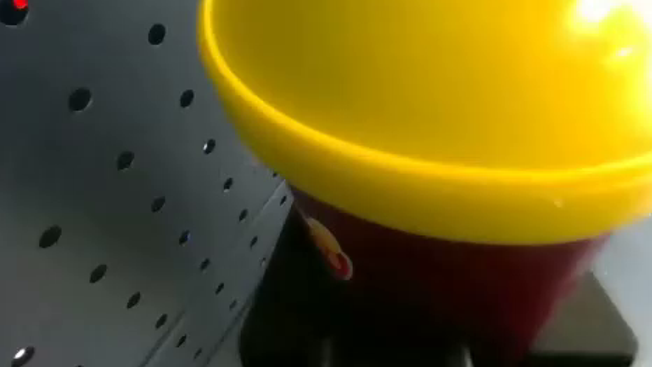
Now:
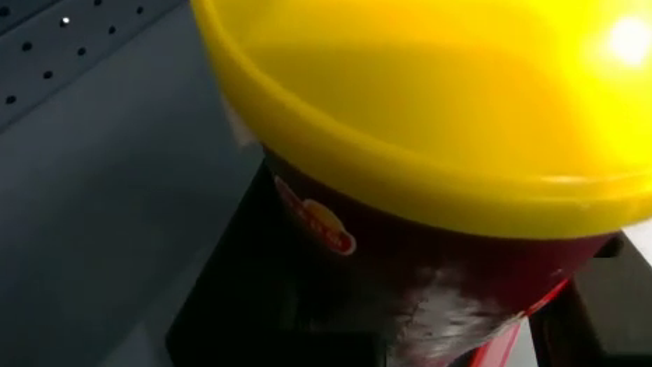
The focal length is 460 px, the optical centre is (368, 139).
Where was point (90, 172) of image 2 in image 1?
out of view
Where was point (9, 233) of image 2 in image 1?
out of view
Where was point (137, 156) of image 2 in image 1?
out of view
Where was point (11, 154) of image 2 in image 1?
out of view
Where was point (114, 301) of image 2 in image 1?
out of view
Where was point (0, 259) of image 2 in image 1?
out of view
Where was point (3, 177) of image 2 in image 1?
out of view
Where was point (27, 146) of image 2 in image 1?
out of view
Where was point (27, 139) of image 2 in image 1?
out of view
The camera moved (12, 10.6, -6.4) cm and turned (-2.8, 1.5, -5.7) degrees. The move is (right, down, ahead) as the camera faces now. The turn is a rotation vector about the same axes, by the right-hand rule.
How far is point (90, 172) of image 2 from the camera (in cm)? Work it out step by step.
Same point in image 1: out of view, so can't triangulate
Estimated depth ~ 26.7 cm
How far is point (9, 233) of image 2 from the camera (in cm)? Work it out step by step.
Same point in image 1: out of view, so can't triangulate
Estimated depth ~ 24.5 cm
